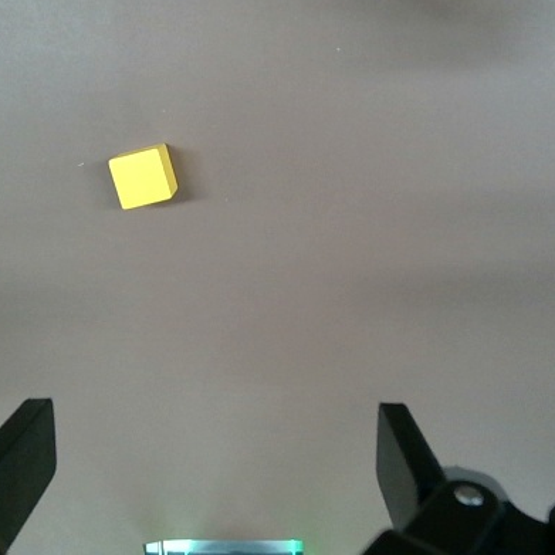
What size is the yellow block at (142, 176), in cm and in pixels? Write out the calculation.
Physical size: about 5.4 cm
Opposite edges: (115, 184), (172, 169)
Size in pixels = sqrt((172 - 115)^2 + (184 - 169)^2) = 59 px
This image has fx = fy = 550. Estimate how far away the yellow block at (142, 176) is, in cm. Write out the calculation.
Distance = focal length * physical size / size in pixels = 550 * 5.4 / 59 = 50.3 cm
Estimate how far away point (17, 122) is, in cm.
55.5
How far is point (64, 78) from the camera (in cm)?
54.4
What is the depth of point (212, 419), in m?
0.633
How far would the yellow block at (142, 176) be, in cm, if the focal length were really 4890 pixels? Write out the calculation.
Distance = focal length * physical size / size in pixels = 4890 * 5.4 / 59 = 447.6 cm
